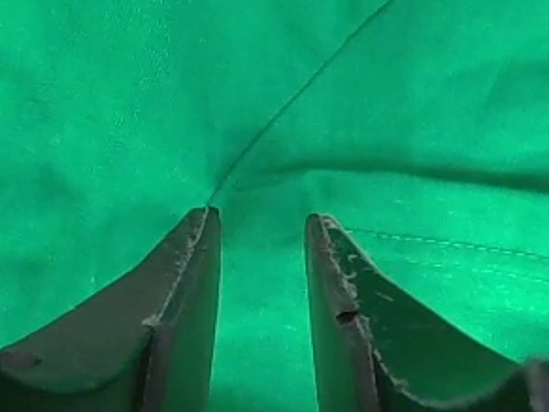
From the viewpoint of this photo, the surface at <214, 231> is 5.8 in away.
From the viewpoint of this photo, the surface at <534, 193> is 5.7 in away.
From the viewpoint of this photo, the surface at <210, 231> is 5.5 in away.
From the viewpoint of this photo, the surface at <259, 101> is 5.7 in away.
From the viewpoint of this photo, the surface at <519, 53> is 5.4 in away.
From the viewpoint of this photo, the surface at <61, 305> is 6.2 in away.
